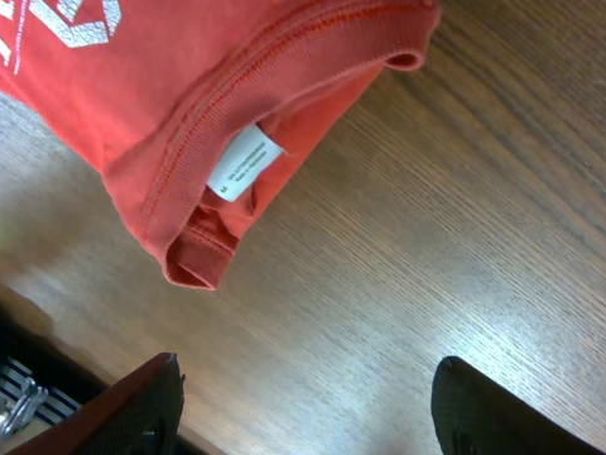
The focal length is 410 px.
How far does the camera sit from point x=519, y=77? 17.0 centimeters
Is the camera closer to point x=415, y=307 than to point x=172, y=89? (yes/no) no
Find the distance between point x=519, y=77 and point x=82, y=63. 17.6 centimeters
